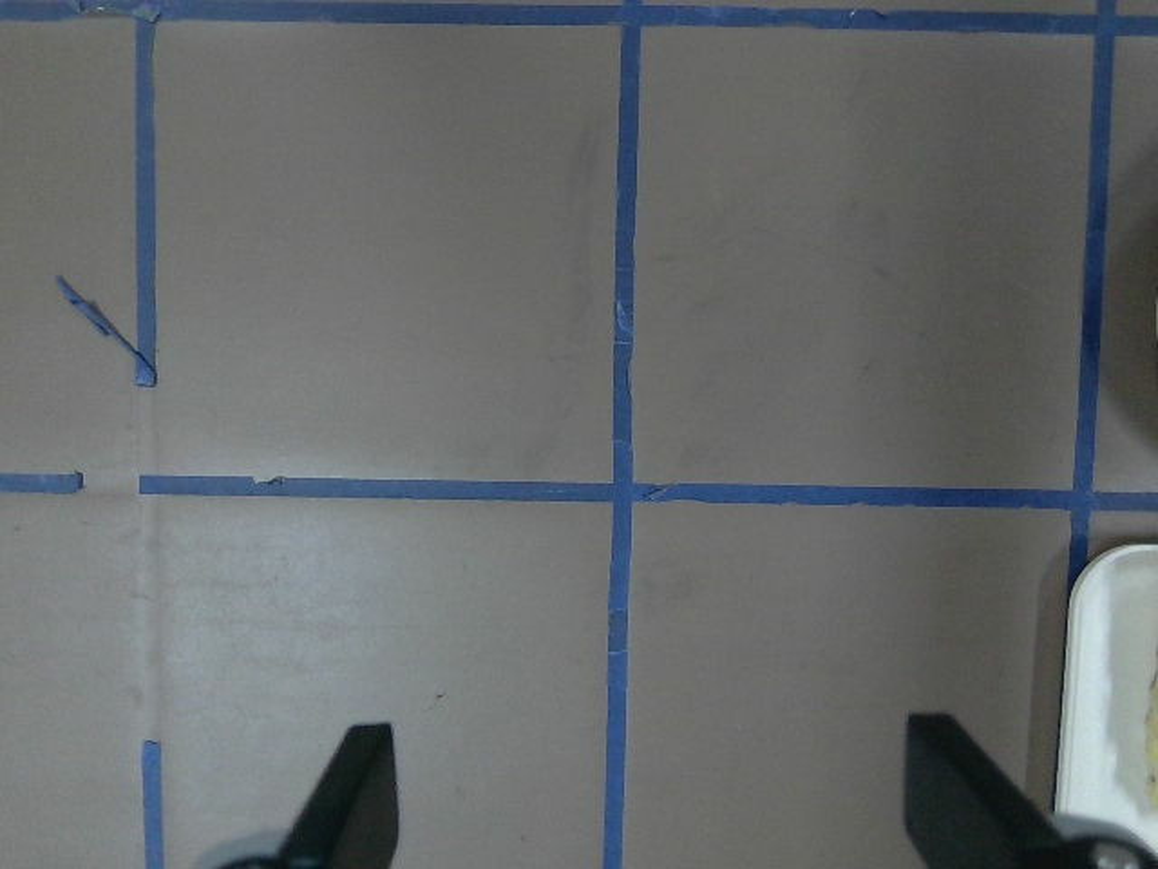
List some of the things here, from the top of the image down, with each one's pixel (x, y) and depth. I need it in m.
1. blue tape: [630, 37], 0.418 m
2. blue tape: [1104, 40], 0.417 m
3. blue tape: [89, 310], 0.427 m
4. blue tape: [9, 482], 0.435 m
5. blue tape: [151, 484], 0.435 m
6. blue tape: [645, 493], 0.435 m
7. white tray: [1111, 656], 0.438 m
8. blue tape: [151, 752], 0.446 m

